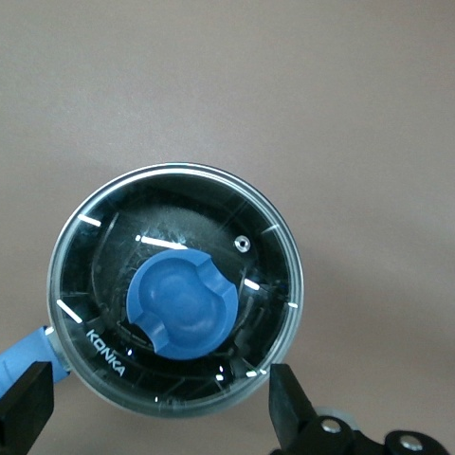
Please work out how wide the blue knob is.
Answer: Roughly 0.053 metres.
